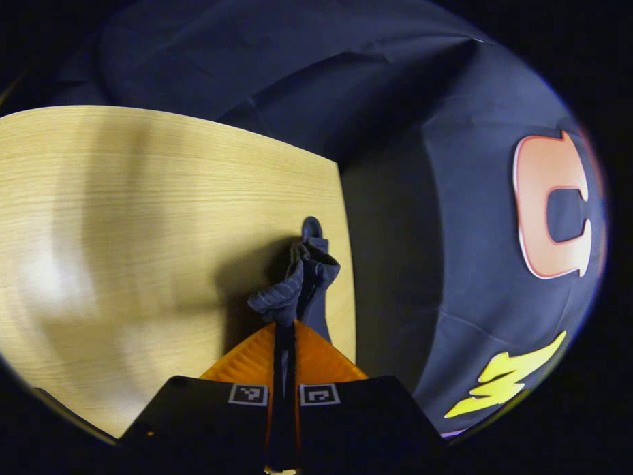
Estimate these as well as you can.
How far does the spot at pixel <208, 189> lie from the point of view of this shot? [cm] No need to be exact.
18 centimeters
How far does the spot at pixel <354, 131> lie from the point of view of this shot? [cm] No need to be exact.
39 centimeters
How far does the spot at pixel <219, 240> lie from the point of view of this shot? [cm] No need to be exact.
19 centimeters
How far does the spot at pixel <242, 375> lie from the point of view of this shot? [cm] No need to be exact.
8 centimeters
